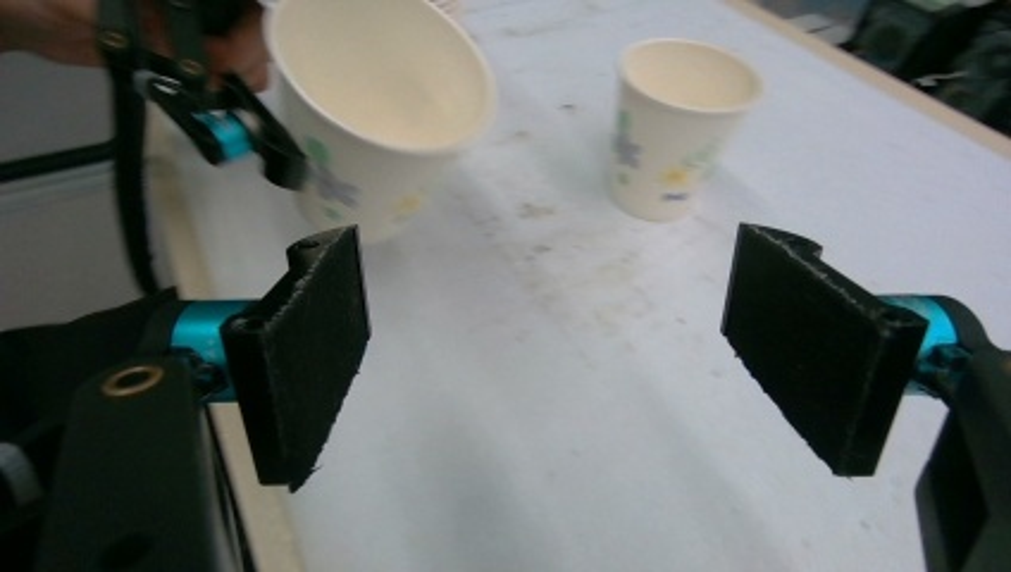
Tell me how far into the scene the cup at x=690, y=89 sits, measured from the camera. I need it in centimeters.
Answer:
29.2cm.
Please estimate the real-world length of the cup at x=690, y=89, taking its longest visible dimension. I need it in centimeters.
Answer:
9.7cm.
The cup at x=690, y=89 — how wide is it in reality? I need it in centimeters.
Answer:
5.7cm.
